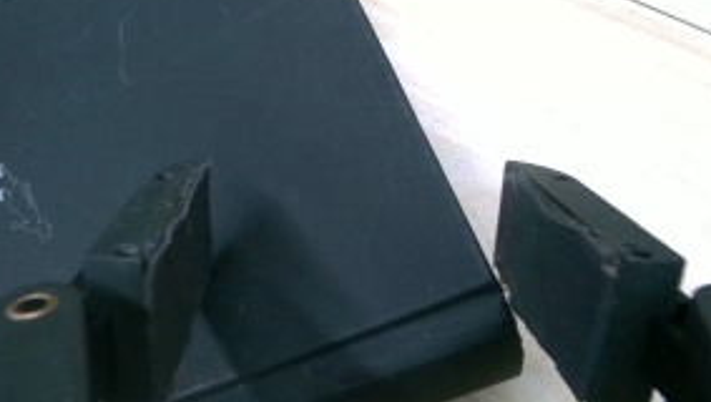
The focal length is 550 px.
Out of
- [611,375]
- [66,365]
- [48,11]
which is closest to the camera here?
[66,365]

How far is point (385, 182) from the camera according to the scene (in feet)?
0.33

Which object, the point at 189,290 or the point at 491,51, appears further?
the point at 491,51

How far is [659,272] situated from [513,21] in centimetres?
11.2

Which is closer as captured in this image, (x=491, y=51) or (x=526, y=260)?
(x=526, y=260)

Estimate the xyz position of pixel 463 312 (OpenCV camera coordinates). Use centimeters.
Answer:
(1.7, 1.8, 9.0)

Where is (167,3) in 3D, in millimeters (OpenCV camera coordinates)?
(-50, -53, 138)

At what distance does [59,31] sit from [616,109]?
5.92 inches

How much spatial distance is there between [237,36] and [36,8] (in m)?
0.07

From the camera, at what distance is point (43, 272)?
10.2cm

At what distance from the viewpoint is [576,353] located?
77 millimetres

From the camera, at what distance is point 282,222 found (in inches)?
3.90

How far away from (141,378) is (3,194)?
0.07 meters

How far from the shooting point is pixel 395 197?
9.9cm

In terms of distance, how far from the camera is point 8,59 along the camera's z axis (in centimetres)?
13.7

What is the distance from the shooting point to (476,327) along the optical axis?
0.09 meters

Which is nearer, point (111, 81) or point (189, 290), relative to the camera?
point (189, 290)

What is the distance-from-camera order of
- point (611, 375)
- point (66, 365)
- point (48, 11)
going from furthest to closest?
point (48, 11) → point (611, 375) → point (66, 365)

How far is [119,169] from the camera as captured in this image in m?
0.11

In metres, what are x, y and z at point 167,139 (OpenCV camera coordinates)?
(-0.041, -0.013, 0.114)

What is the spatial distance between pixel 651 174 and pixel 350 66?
0.08m

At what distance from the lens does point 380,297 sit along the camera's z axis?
0.09m

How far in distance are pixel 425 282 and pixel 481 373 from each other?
1.7cm
